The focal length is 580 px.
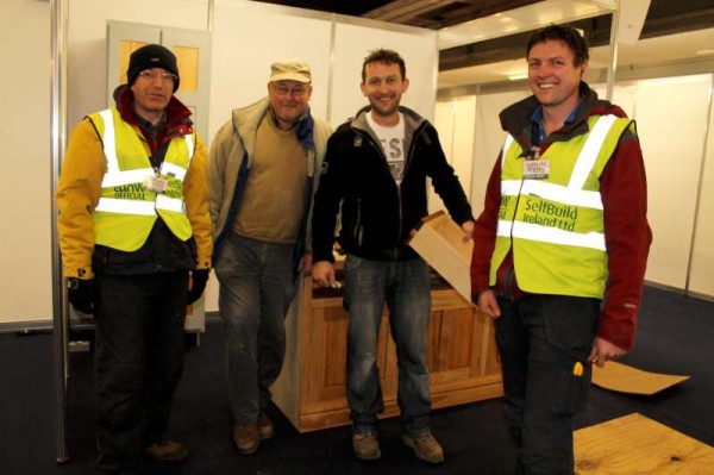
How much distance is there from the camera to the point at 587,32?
4.87 metres

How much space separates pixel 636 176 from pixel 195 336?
317 centimetres

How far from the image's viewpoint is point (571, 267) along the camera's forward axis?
1677 mm

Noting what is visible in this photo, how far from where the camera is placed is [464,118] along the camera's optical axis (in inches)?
316

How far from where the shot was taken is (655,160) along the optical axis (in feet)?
21.2

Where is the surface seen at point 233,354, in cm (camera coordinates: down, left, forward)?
(52, 54, 259)

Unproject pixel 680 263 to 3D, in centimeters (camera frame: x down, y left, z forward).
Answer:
(28, -348, 629)

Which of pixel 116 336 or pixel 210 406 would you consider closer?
pixel 116 336

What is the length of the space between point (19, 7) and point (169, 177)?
2.49 m

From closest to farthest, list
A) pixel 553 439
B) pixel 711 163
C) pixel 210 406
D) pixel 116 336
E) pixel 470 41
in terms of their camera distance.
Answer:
pixel 553 439, pixel 116 336, pixel 210 406, pixel 470 41, pixel 711 163

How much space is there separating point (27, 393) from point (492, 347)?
2549 mm

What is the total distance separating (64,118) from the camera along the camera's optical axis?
2531mm

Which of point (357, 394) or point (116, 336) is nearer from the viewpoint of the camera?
point (116, 336)

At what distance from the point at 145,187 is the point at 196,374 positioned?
1.69m

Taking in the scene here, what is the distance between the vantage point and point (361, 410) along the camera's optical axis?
2.61 meters

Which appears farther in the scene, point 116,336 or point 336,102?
point 336,102

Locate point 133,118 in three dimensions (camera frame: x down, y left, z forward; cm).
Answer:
(-45, 84, 219)

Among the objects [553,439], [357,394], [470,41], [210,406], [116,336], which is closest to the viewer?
[553,439]

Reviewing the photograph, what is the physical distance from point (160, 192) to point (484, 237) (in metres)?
1.22

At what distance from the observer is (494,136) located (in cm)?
687

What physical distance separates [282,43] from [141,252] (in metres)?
2.56

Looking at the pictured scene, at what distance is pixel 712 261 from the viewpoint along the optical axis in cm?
596

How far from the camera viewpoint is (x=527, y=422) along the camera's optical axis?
1752mm
